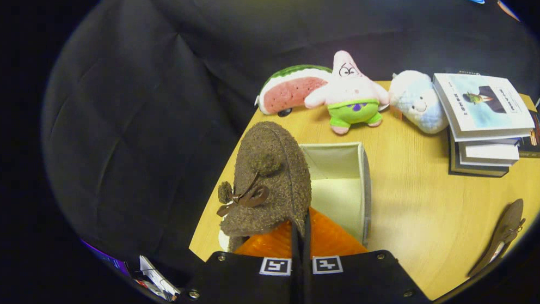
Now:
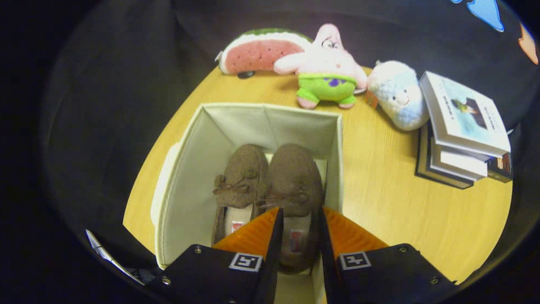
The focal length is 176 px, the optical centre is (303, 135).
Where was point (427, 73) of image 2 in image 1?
[435, 75]
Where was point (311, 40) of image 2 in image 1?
[330, 70]
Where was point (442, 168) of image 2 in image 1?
[472, 162]
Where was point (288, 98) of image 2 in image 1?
[323, 127]
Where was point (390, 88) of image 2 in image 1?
[407, 99]
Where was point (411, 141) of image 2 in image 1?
[441, 142]
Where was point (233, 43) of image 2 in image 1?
[265, 86]
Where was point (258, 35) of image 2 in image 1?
[284, 76]
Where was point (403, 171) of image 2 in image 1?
[437, 173]
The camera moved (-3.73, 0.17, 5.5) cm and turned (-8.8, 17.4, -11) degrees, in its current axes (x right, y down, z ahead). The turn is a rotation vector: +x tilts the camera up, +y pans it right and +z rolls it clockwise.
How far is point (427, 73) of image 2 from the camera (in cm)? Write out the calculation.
Match in image 1: (435, 75)
Lens distortion: too large to triangulate
Estimated depth ≈ 27.5 cm
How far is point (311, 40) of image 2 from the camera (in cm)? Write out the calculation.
Match in image 1: (330, 70)
Lens distortion: too large to triangulate
Estimated depth ≈ 41.8 cm
